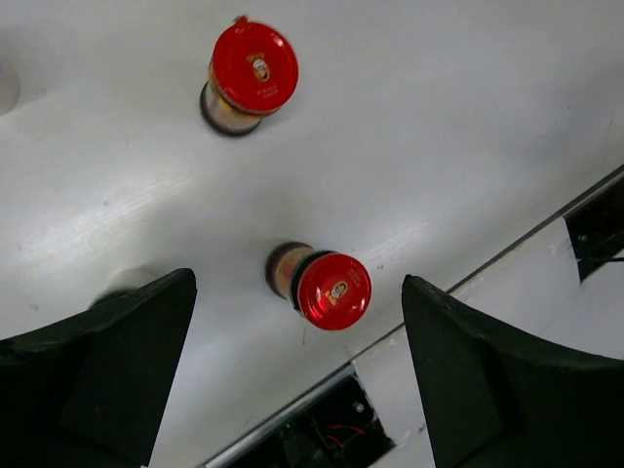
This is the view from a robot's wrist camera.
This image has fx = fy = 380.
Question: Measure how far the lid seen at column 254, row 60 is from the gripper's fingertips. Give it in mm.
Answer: Estimated at 210 mm.

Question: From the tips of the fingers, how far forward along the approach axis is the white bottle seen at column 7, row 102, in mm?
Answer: Approximately 225 mm.

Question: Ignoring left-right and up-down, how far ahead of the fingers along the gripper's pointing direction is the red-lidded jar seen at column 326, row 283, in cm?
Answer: The red-lidded jar seen at column 326, row 283: 9.3 cm.

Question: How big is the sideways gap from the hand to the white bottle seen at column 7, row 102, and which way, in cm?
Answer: I'd say 26.9 cm left.

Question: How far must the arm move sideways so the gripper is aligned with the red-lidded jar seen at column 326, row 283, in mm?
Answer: 17 mm right, more or less.

